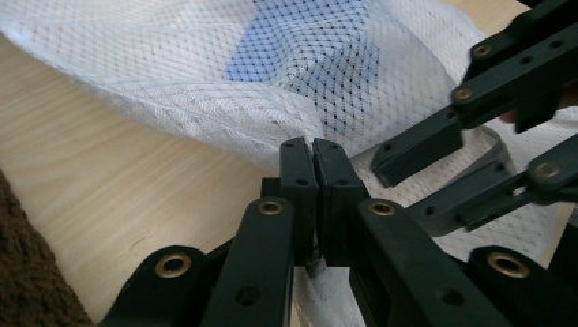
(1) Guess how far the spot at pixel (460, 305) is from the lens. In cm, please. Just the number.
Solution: 4.5
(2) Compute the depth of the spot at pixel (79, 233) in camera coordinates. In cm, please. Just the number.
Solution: 16.1
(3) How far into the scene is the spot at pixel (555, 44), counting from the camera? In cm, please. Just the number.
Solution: 11.8
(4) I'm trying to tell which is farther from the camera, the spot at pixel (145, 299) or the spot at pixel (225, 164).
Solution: spot at pixel (225, 164)
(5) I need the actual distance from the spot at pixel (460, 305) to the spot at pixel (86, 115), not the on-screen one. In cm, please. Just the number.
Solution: 23.0
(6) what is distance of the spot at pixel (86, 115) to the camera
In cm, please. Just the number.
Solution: 19.8
